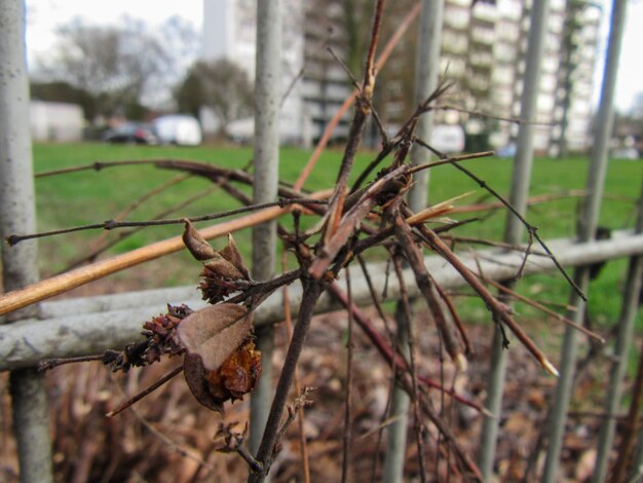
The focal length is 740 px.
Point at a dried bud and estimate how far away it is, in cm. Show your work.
Pixel: (152, 341)
Edges: (112, 370), (192, 310)
Span in the image = √((192 - 112)² + (370 - 310)²) = 100 px
True span ≈ 3.8 cm
Depth = focal length · true span / span in the image = 740 · 3.8 / 100 = 28.1 cm
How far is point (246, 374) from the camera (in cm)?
27.1
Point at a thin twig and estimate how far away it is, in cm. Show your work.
Pixel: (157, 223)
Edges: (6, 238), (327, 201)
Span in the image = √((327 - 6)² + (238 - 201)²) = 323 px
True span ≈ 14.4 cm
Depth = focal length · true span / span in the image = 740 · 14.4 / 323 = 33.0 cm
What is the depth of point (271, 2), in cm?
41.2
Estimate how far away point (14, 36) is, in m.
0.355
